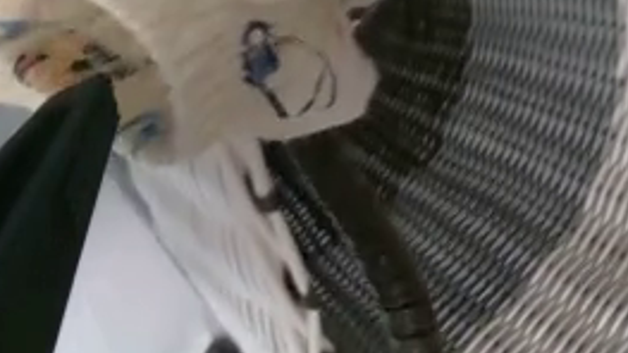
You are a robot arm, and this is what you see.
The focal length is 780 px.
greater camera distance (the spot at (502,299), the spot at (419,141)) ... spot at (419,141)
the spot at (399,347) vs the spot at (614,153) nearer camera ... spot at (399,347)
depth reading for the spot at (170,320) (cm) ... 75
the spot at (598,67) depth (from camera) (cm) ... 50
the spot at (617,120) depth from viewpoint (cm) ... 49
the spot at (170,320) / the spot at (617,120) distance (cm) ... 46
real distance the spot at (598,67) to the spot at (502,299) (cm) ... 16
